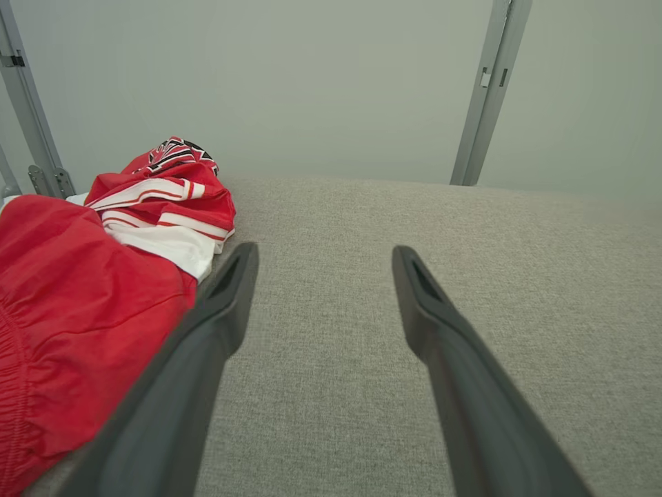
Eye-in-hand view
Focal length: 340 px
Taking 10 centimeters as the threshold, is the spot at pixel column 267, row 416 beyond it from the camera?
yep
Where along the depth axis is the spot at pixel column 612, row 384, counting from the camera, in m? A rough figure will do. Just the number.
0.23
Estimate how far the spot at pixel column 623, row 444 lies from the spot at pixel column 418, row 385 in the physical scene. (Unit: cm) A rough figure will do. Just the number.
12
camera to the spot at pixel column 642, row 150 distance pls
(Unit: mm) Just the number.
776
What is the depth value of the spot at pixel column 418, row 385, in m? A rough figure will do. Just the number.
0.22
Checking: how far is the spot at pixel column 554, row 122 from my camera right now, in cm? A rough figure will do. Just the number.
74
